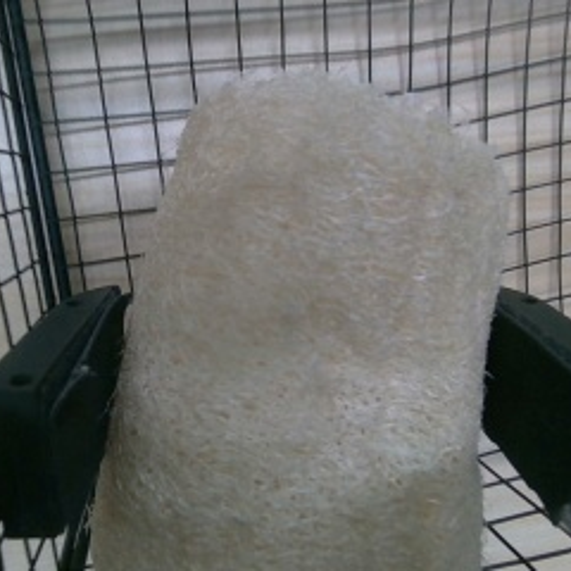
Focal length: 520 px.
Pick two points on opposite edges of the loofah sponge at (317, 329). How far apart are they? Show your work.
True span ≈ 5.4 cm
Edge pixels: (134, 316), (483, 342)
Apparent span = sqrt((483 - 134)^2 + (342 - 316)^2) = 350 px
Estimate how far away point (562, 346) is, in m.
0.074
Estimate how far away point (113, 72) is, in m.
0.142
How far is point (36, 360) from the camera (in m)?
0.070
